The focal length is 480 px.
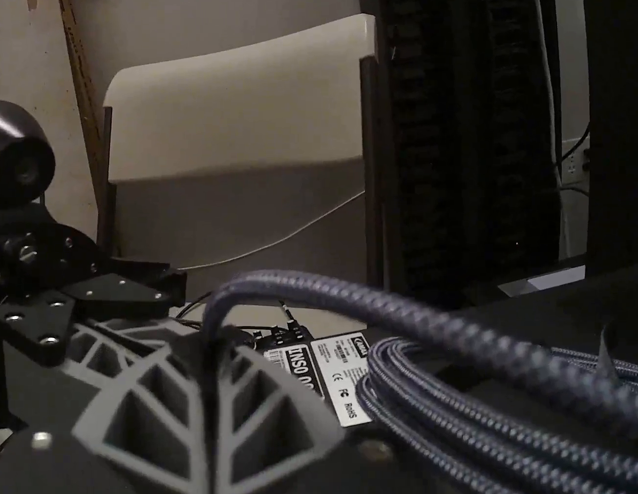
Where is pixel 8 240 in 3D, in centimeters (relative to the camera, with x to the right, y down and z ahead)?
(-10.1, -0.1, 13.9)

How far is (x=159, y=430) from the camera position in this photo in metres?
0.083

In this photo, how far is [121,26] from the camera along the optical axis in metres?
0.891

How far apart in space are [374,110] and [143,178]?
405 millimetres

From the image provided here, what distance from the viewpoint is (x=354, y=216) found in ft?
3.834

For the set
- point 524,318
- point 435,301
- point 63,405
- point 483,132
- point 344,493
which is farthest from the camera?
point 435,301

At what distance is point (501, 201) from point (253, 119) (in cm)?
61.3

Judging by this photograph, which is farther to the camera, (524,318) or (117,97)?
(117,97)

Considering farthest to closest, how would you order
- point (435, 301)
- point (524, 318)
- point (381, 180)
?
point (435, 301)
point (381, 180)
point (524, 318)

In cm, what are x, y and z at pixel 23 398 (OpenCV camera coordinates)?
(-8.4, 4.6, 12.4)

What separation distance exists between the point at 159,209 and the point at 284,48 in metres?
0.497

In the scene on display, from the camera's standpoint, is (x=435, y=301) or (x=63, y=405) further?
(x=435, y=301)

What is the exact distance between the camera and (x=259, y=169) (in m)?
0.760

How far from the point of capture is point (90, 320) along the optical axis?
14.4 cm

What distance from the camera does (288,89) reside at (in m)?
0.712

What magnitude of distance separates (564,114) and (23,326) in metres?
1.275

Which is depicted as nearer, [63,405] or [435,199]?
[63,405]

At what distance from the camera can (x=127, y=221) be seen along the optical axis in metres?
1.029

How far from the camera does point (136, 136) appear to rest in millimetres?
777

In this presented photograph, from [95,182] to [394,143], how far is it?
605mm

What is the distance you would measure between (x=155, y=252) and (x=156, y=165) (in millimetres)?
342

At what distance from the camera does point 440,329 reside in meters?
0.081

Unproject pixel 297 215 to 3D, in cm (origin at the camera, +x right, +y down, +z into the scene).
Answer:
(-4.3, -7.6, 113.8)
